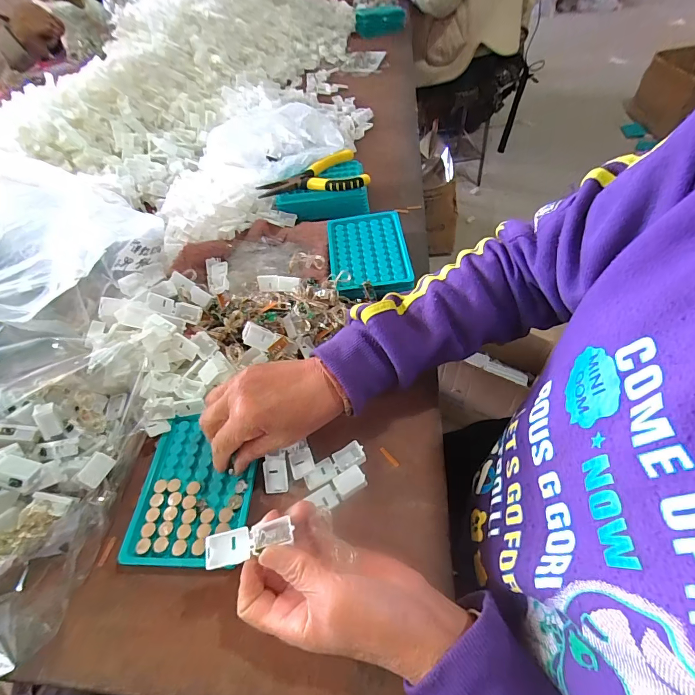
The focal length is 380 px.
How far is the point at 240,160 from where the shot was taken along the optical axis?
2.009 feet

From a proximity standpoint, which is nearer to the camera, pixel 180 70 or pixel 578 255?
pixel 578 255

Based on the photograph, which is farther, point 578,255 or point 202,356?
point 202,356

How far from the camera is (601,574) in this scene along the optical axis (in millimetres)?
191

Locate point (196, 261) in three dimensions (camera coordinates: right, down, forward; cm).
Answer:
(-18.8, -10.7, 47.8)

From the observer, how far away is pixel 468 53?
1.409 m

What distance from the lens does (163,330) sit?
14.36 inches

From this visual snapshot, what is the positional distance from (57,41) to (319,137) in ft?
4.770

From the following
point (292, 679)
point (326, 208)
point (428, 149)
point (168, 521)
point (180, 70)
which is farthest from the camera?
point (428, 149)

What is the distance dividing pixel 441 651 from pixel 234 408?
0.200 m

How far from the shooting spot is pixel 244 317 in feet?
1.308

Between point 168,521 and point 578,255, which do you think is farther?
point 168,521

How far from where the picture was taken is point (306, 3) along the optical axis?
1184 mm

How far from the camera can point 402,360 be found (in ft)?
0.985

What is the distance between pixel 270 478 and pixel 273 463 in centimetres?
1.3

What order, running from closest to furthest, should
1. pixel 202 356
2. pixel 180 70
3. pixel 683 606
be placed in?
1. pixel 683 606
2. pixel 202 356
3. pixel 180 70

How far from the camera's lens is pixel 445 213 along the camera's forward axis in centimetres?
144.5

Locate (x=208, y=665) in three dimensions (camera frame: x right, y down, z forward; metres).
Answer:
(-0.095, 0.218, 0.263)

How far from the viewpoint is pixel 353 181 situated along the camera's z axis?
1.763 ft

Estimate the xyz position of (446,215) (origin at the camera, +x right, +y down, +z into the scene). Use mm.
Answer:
(377, -498, 1457)

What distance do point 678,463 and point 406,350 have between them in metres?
0.171

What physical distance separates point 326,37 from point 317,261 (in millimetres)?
941

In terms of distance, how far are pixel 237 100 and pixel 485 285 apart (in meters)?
0.689
